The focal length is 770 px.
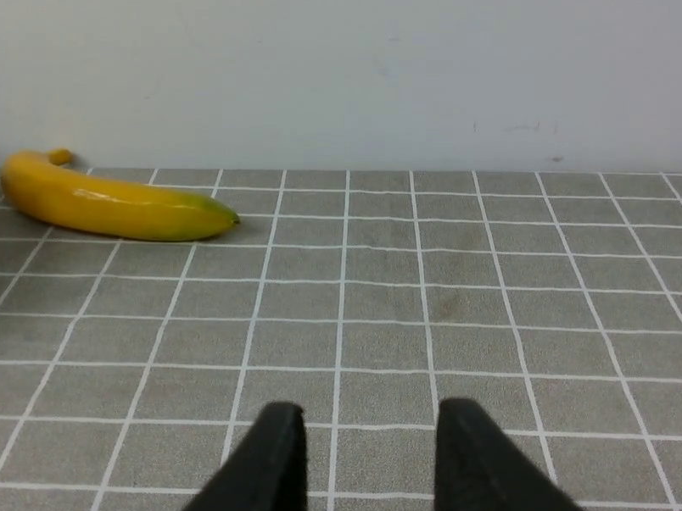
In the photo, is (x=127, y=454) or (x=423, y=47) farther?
(x=423, y=47)

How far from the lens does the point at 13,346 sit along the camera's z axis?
16.18 inches

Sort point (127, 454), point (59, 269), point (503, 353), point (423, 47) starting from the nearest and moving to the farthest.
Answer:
point (127, 454) → point (503, 353) → point (59, 269) → point (423, 47)

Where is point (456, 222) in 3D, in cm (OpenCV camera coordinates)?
(7.9, -2.3, 52.5)

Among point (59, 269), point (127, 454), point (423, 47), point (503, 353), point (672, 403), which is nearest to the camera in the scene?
point (127, 454)

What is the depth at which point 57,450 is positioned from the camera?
0.349 meters

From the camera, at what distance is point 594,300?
447 mm

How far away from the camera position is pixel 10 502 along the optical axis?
12.78 inches

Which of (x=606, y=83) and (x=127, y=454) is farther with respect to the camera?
(x=606, y=83)

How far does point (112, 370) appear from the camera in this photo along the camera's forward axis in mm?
395

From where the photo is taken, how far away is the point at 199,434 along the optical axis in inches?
14.05

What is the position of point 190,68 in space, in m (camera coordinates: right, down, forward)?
(-0.110, -0.137, 0.562)

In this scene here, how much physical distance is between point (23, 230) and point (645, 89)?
447 mm

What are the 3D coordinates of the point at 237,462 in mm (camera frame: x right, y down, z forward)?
(-13, 25, 94)

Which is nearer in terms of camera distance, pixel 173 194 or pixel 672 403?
pixel 672 403

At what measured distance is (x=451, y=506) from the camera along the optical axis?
10.3 cm

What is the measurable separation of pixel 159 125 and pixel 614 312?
355 mm

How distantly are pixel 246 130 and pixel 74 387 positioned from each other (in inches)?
10.54

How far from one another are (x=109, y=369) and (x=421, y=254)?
203 mm

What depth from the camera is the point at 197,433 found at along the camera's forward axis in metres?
0.357

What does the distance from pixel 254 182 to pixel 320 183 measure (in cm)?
4.9

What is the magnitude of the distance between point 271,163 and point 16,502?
340mm

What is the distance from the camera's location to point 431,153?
59.6 cm
